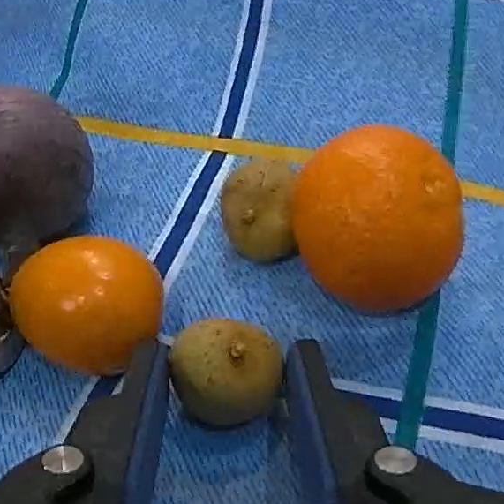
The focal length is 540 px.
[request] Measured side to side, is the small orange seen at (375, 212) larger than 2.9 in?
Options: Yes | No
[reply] No
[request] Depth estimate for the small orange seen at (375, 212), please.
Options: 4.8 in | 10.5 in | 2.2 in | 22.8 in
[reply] 4.8 in
